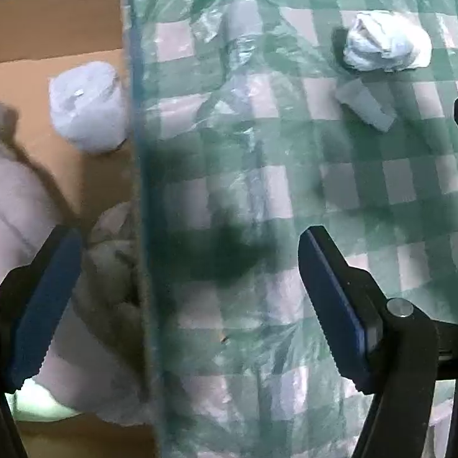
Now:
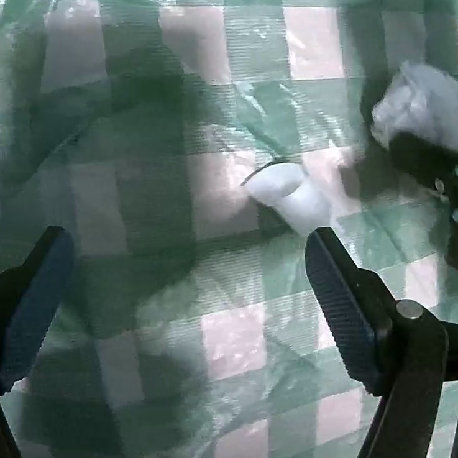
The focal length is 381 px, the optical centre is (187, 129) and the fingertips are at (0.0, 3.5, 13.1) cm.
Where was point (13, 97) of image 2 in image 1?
[207, 47]
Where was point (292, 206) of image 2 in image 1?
[363, 105]
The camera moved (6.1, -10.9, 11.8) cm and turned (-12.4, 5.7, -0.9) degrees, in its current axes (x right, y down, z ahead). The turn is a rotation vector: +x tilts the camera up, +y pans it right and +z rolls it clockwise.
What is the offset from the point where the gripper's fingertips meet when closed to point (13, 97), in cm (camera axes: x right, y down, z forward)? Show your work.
In image 1: (207, 47)
Lens distortion: too large to triangulate
Depth ≈ 14.6 cm
Right of the camera ≈ -7.2 cm
Down from the camera ≈ -1.3 cm
Offset = (right, down, depth) - fingertips = (-7.2, -1.3, 14.6) - (0.0, 3.5, 13.1) = (-7.2, -4.8, 1.5) cm
Between the fingers? no
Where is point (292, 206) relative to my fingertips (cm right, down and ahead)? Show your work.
In image 1: (363, 105)
Lens distortion: large, but it mostly cancels out here
Without the rotation = (363, 105) rotated by (12.4, -5.7, 0.9) degrees = (325, 25)
Shift in y = 25 - 206 = -181 px
Pixels from centre = 25 - 129 = -104 px
Depth = (focal length × move down - pixels from centre × move ahead) / shift = (381 × (-10.9) - (-104) × 11.8) / (-181) = (-4152.9 - (-1227.2)) / (-181) = -2925.7 / (-181) = 16.2 cm
Right of the camera ≈ 4.6 cm
Down from the camera ≈ 3.4 cm
Offset = (right, down, depth) - fingertips = (4.6, 3.4, 16.2) - (0.0, 3.5, 13.1) = (4.6, -0.1, 3.1) cm
Between the fingers? no
